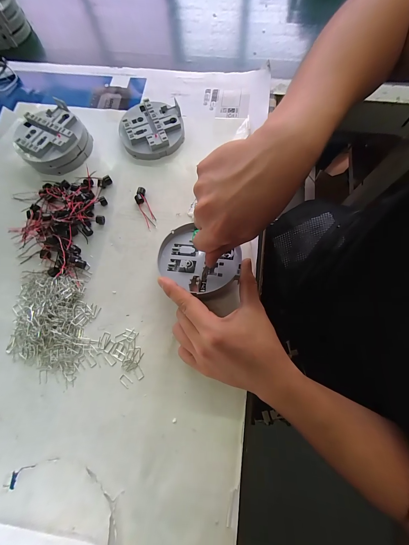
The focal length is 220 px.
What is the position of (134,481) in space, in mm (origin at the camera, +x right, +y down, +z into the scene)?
(-75, 224, 237)

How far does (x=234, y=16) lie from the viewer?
0.456m

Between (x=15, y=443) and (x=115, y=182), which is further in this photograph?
(x=115, y=182)

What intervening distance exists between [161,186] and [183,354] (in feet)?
0.815

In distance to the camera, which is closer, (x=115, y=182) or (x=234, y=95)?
(x=115, y=182)

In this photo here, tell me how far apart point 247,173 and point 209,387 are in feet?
0.763

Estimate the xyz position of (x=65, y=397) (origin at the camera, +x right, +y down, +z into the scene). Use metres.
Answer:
(-0.165, 0.148, 0.263)

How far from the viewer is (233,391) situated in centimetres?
25.8

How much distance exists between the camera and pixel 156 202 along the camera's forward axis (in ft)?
1.095

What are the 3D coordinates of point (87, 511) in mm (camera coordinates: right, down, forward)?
(-122, 249, 231)

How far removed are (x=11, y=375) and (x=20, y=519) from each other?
143 millimetres

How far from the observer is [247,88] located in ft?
1.251

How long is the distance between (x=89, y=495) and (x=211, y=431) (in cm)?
14.2

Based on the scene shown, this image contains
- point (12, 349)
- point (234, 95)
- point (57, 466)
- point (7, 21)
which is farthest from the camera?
point (7, 21)

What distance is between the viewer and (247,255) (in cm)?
29.8

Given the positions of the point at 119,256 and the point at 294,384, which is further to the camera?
the point at 119,256

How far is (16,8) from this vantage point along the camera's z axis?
439mm

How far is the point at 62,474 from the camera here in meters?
0.241

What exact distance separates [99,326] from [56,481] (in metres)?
0.164

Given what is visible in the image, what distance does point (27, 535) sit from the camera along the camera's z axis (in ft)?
0.710

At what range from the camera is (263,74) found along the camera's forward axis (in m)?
0.379

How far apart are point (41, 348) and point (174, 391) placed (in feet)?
0.568

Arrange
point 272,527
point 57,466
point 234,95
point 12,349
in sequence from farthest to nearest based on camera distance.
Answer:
1. point 272,527
2. point 234,95
3. point 12,349
4. point 57,466
